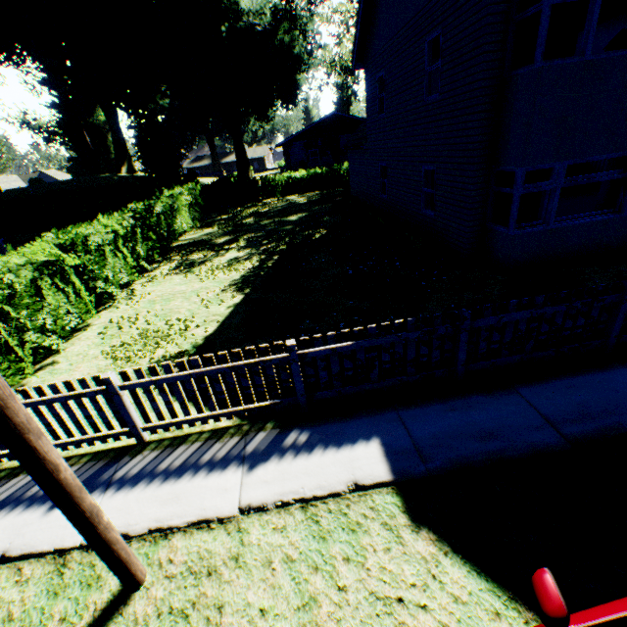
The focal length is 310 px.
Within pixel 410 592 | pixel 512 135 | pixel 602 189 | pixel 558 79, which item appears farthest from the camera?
pixel 602 189

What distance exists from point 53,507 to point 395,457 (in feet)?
14.2

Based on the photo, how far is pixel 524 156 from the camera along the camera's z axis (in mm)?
7262

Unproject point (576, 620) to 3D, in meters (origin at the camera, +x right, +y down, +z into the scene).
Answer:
(1.47, 1.71, 1.75)

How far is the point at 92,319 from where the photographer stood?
934cm

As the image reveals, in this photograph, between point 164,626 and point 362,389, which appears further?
point 362,389

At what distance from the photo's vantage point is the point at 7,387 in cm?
203

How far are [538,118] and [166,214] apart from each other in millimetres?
16139

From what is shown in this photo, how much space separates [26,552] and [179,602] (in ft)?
6.68

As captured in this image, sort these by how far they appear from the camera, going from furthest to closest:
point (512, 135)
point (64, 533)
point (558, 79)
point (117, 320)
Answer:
point (117, 320), point (512, 135), point (558, 79), point (64, 533)

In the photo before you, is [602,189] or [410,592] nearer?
[410,592]

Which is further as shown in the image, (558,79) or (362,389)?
(558,79)

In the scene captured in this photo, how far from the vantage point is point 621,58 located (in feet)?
21.6

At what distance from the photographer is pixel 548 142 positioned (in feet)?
23.6

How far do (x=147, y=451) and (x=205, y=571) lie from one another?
6.67 ft

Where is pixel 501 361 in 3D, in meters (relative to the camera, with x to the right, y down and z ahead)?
(2.97, 0.77, 4.96)

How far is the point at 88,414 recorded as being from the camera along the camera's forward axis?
4520 mm

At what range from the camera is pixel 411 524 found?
320cm

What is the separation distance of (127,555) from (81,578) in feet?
2.72

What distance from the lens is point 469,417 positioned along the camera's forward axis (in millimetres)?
4285

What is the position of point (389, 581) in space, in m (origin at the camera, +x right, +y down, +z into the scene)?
(0.68, 2.41, 2.82)

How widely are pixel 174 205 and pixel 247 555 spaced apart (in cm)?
1823

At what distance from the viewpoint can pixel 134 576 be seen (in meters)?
2.95
